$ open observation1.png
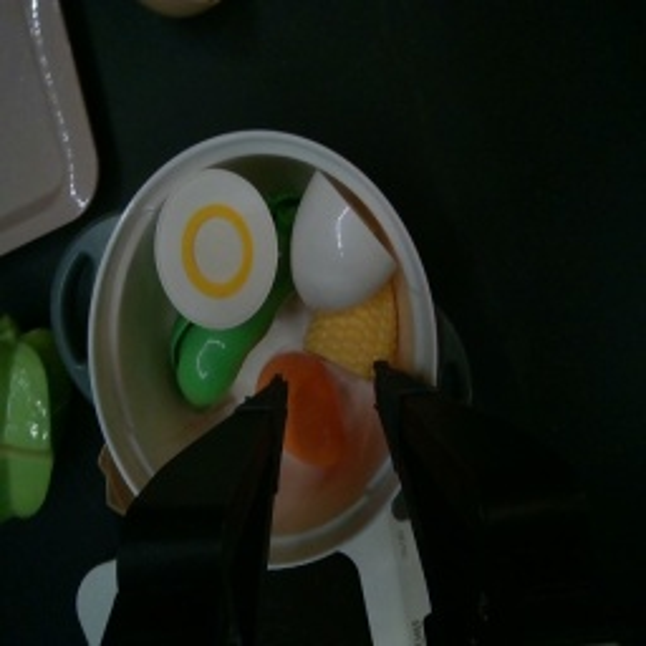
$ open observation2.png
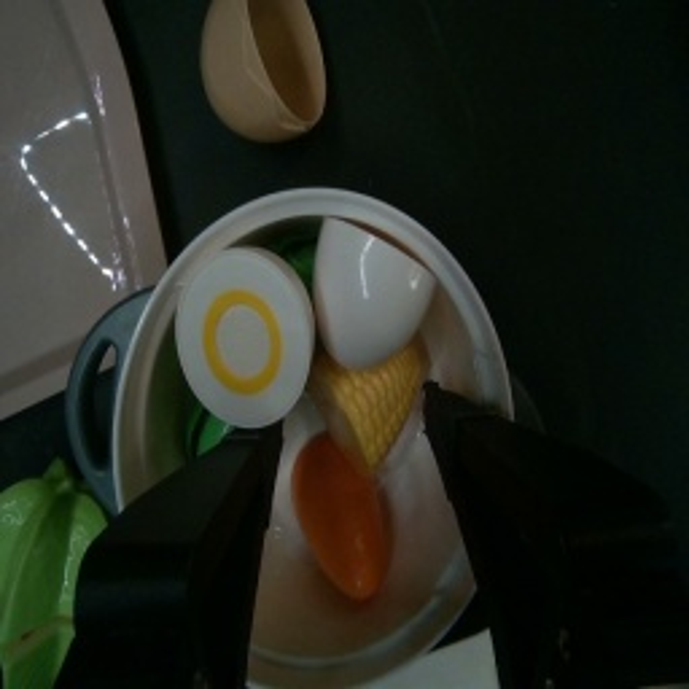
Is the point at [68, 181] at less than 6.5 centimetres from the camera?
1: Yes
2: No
2
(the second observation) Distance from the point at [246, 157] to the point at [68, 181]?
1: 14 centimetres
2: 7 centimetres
2
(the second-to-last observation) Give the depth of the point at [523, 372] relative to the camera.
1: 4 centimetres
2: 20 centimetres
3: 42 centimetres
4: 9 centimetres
2
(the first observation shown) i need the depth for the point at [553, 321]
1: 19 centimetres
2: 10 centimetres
1
